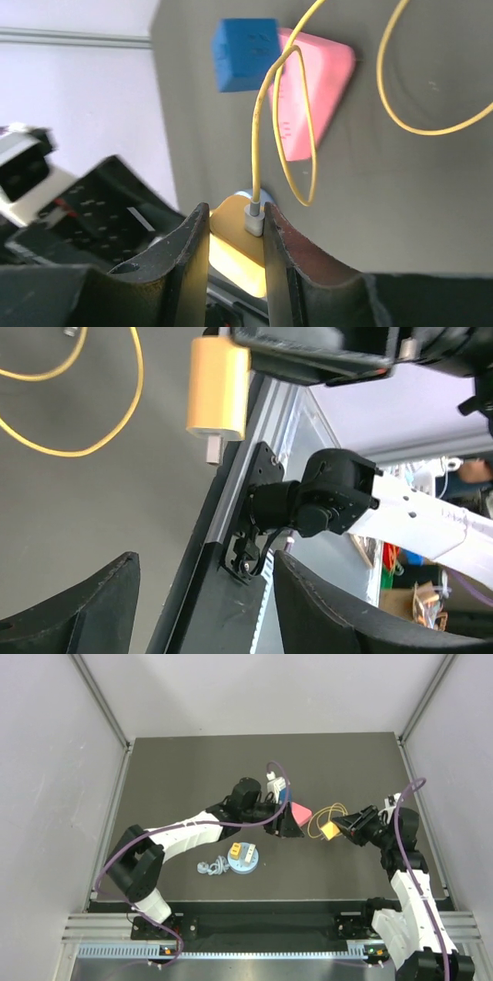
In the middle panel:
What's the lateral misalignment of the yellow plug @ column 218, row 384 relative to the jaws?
From here, 0.6 centimeters right.
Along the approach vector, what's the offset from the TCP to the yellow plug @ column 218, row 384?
Looks like 7.2 centimeters.
